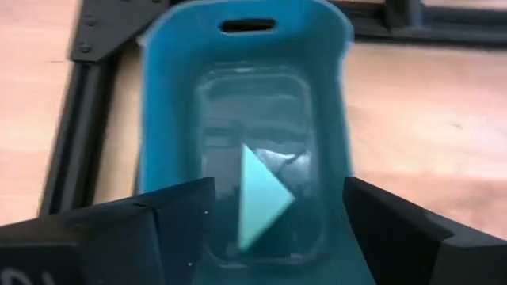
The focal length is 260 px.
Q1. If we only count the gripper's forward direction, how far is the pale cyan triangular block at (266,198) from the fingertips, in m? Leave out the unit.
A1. 0.039

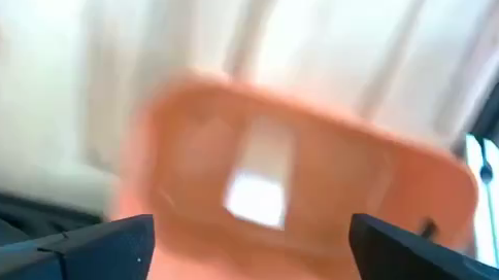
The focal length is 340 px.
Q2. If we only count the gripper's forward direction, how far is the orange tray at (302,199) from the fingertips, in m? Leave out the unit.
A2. 0.090

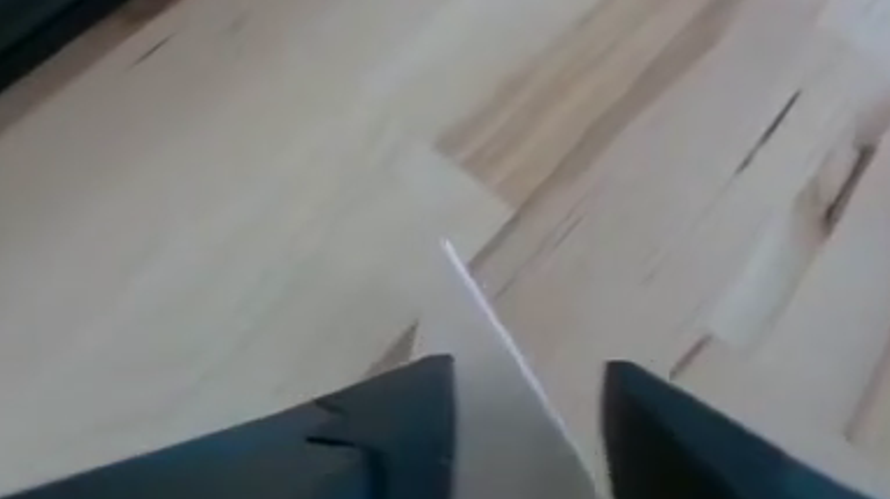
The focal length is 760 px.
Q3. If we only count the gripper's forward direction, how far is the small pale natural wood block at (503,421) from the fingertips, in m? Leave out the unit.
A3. 0.022

